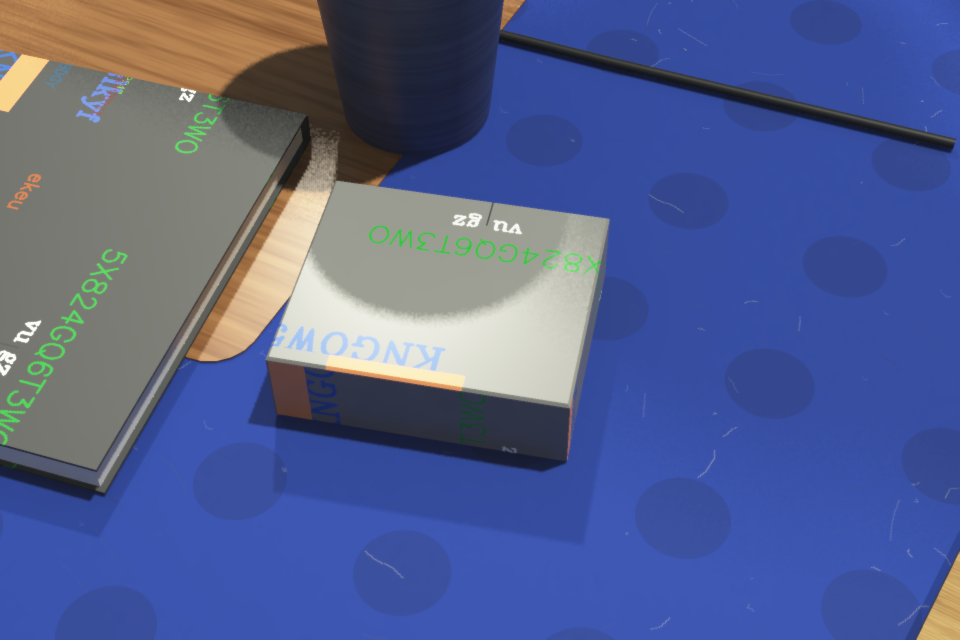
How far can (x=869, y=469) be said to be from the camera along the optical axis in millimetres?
404

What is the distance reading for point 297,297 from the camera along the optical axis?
0.413 meters

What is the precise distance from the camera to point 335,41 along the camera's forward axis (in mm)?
461

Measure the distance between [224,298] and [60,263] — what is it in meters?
0.050

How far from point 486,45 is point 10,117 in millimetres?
161

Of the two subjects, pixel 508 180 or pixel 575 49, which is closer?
pixel 508 180

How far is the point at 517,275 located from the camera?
418mm

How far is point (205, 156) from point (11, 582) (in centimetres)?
15.4

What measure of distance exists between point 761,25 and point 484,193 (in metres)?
0.133

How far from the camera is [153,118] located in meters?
0.483

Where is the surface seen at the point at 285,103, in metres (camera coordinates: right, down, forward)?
(-0.068, -0.075, 0.506)

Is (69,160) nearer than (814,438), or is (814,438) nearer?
(814,438)

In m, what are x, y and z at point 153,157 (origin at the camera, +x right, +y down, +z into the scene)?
(-0.106, -0.053, 0.471)

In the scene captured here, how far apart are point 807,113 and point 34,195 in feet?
0.844

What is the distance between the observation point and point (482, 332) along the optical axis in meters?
0.404

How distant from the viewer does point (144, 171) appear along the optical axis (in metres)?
0.467

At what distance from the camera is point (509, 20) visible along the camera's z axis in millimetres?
535

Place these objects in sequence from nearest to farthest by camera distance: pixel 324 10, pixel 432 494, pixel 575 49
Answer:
pixel 432 494 < pixel 324 10 < pixel 575 49

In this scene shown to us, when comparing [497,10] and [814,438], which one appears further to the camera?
[497,10]

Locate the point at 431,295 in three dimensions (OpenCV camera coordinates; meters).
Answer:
(-0.014, -0.007, 0.413)

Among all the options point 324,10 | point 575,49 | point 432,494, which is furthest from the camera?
point 575,49

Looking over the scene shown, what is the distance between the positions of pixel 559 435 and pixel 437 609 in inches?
2.29

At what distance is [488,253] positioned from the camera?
16.67 inches
